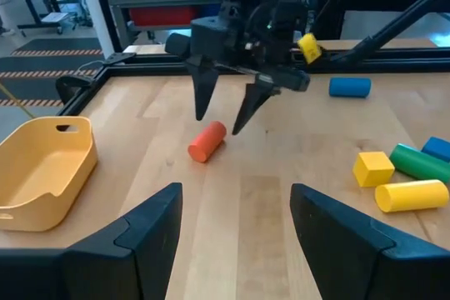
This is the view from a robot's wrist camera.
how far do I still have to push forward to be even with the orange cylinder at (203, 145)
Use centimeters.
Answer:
roughly 24.3 centimeters
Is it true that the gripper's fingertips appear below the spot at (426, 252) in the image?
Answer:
no
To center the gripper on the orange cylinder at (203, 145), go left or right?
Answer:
left
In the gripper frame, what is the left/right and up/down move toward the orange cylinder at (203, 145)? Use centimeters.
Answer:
left by 2.2 centimeters, then down by 5.7 centimeters
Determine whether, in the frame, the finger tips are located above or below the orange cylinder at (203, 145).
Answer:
below
